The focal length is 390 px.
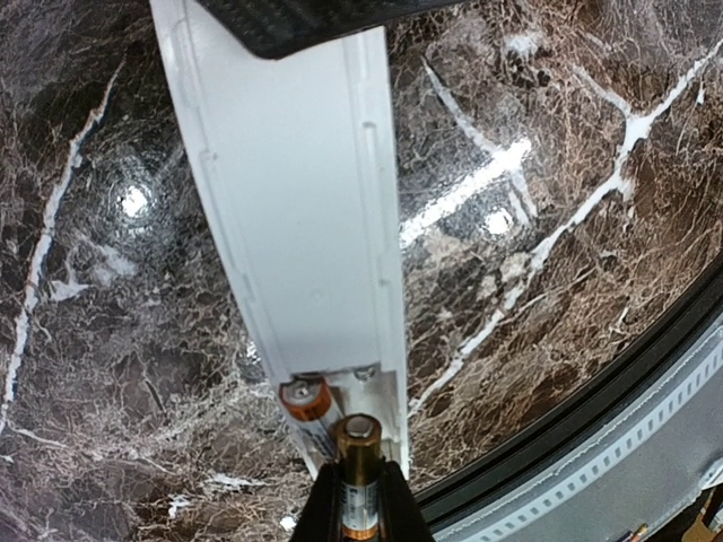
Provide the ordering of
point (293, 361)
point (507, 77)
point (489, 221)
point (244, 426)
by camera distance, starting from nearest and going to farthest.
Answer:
point (293, 361) < point (507, 77) < point (489, 221) < point (244, 426)

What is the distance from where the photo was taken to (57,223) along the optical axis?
0.112 metres

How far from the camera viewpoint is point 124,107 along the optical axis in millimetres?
102

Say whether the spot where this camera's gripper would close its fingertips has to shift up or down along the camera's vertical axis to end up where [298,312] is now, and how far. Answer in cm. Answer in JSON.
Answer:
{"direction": "up", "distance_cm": 4.7}

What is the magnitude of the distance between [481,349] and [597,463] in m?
0.173

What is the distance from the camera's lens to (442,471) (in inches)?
7.55

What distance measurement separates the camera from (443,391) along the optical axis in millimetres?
166

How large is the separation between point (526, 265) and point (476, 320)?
3.0 cm

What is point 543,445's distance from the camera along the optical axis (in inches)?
7.84

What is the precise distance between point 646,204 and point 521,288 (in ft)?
0.256

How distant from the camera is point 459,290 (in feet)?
0.477

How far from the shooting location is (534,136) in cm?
12.4

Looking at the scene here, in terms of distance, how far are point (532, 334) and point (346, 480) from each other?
11.6 cm

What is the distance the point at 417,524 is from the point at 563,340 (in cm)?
13.7

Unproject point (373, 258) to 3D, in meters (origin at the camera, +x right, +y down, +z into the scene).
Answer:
(0.003, -0.002, 0.060)

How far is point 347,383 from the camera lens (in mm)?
78

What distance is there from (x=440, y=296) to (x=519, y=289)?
3.6cm

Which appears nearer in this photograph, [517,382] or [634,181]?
[634,181]

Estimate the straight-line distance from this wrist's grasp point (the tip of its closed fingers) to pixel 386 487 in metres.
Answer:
0.018

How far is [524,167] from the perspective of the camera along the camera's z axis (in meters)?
0.129

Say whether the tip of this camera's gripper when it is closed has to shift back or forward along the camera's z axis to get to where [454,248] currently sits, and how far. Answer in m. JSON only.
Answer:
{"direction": "forward", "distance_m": 0.046}

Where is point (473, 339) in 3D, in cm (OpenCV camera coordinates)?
(5.1, 2.8, 15.6)

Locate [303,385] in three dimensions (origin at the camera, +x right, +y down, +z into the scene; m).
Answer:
(-0.010, 0.023, 0.076)

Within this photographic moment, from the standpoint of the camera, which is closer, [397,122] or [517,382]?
[397,122]

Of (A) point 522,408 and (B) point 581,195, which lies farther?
(A) point 522,408

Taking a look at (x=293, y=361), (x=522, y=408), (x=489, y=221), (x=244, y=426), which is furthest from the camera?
(x=522, y=408)

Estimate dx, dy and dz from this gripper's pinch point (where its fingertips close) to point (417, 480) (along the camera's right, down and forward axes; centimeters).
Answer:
(3.4, 6.1, 10.0)
